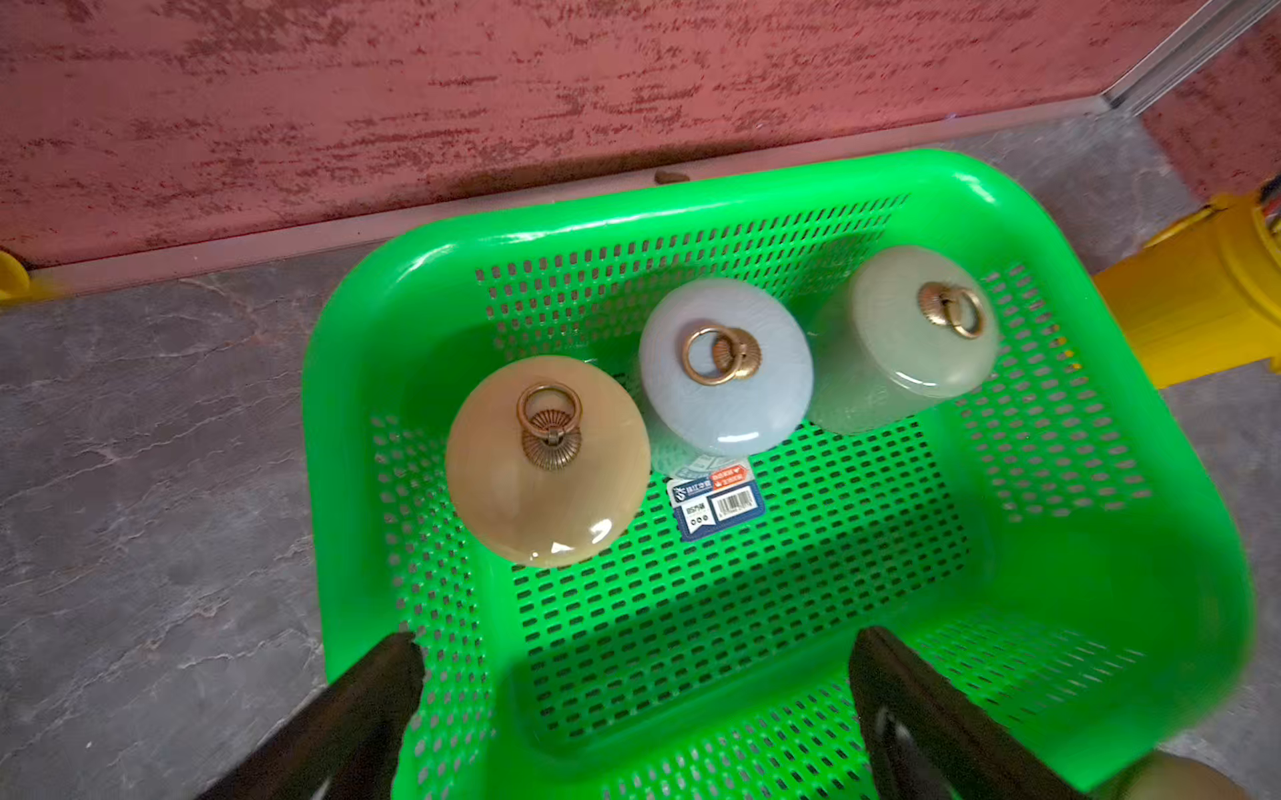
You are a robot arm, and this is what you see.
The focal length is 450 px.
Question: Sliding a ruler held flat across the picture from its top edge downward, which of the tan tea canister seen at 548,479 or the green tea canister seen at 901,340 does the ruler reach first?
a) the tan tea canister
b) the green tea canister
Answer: b)

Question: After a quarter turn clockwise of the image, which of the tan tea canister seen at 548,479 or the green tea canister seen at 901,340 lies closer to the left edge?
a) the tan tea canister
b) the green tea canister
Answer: a)

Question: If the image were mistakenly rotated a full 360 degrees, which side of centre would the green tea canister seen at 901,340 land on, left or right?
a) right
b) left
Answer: a)

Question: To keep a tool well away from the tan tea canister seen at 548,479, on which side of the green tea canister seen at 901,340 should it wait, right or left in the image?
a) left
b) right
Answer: b)

